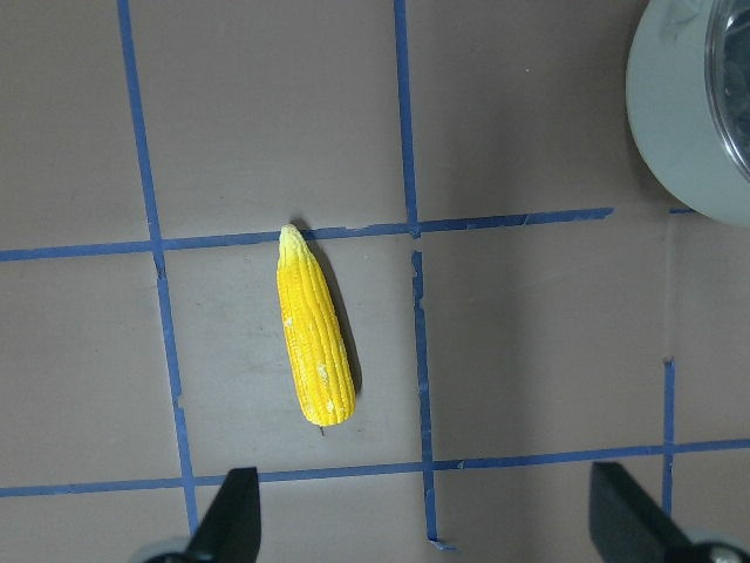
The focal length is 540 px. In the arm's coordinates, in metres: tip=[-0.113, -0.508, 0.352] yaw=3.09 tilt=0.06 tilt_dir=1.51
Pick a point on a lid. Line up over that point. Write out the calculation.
Lid: at (728, 40)
Where the gripper would land: (391, 283)
Error right in the picture ≈ 0.226 m
Error up in the picture ≈ 0.183 m
Picture right, in the arm's axes = (cos(yaw), sin(yaw)) = (cos(3.09), sin(3.09)) = (-0.999, 0.052)
Picture up, in the arm's axes = (-sin(yaw), cos(yaw)) = (-0.052, -0.999)
Move = error right × picture right + error up × picture up = 0.226 × (-0.999, 0.052) + 0.183 × (-0.052, -0.999) = (-0.235, -0.171) m
New position = tip + move = (-0.113, -0.508) + (-0.235, -0.171) = (-0.348, -0.679) m
Length of the move = √((-0.235)² + (-0.171)²) = 0.291 m
Lined up already (within 0.02 m)? 0.291 ≥ 0.02, so no
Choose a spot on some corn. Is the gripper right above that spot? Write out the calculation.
Corn: at (316, 348)
Where the gripper would land: (391, 283)
Error right in the picture ≈ -0.069 m
Error up in the picture ≈ -0.056 m
Picture right, in the arm's axes = (cos(yaw), sin(yaw)) = (cos(3.09), sin(3.09)) = (-0.999, 0.052)
Picture up, in the arm's axes = (-sin(yaw), cos(yaw)) = (-0.052, -0.999)
Move = error right × picture right + error up × picture up = -0.069 × (-0.999, 0.052) + (-0.056) × (-0.052, -0.999) = (0.072, 0.052) m
New position = tip + move = (-0.113, -0.508) + (0.072, 0.052) = (-0.041, -0.456) m
Length of the move = √(0.072² + 0.052²) = 0.089 m
Lined up (within 0.02 m)? 0.089 ≥ 0.02, so no
